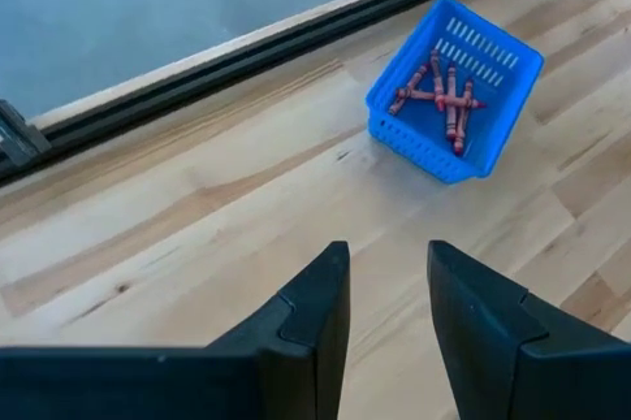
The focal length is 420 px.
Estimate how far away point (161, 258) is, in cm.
31.0
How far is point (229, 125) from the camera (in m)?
0.361
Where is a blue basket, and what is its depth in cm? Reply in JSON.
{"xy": [495, 60], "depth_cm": 40.9}
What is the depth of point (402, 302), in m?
0.334
